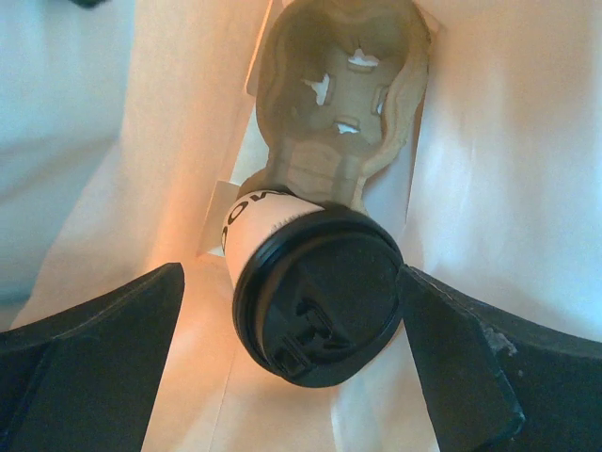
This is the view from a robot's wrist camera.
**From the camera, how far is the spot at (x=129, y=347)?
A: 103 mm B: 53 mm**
A: 103 mm

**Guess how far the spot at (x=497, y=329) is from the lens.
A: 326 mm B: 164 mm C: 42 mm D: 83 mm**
D: 83 mm

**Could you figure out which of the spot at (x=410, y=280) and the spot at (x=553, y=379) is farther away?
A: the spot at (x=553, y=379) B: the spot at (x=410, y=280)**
B: the spot at (x=410, y=280)

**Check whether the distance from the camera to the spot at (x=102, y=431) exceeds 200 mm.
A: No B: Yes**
A: No

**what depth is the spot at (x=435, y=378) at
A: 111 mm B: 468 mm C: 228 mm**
A: 111 mm

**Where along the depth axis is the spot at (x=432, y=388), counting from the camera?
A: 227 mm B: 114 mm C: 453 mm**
B: 114 mm

